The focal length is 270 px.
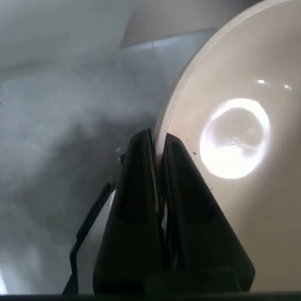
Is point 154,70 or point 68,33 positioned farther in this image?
point 154,70

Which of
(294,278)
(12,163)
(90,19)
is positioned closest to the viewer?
(294,278)

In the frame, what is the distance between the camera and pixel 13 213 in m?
0.659

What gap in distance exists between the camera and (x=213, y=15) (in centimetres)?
66.3

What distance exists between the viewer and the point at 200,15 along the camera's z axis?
2.134ft

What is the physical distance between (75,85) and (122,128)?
0.163m

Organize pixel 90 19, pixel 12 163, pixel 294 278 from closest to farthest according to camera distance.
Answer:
pixel 294 278 < pixel 90 19 < pixel 12 163

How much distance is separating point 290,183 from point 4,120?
649mm

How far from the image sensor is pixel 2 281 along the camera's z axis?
66.1 centimetres

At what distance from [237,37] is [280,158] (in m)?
0.090

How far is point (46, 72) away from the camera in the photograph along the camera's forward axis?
651mm

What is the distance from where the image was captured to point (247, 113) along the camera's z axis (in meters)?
0.179

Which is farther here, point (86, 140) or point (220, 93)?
point (86, 140)

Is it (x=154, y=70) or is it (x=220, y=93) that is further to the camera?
(x=154, y=70)

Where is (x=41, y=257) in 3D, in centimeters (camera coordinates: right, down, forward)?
(-28.2, 27.8, 68.6)

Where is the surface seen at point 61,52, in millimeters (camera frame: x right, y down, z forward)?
(-167, -183, 501)

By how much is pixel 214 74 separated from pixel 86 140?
0.586 metres

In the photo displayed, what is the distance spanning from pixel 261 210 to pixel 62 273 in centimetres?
66.6

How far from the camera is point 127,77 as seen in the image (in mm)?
729

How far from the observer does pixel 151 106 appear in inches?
29.50

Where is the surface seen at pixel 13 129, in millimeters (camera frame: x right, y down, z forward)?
(-338, -50, 650)

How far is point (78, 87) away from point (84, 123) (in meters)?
0.096

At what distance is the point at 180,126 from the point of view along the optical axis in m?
0.160
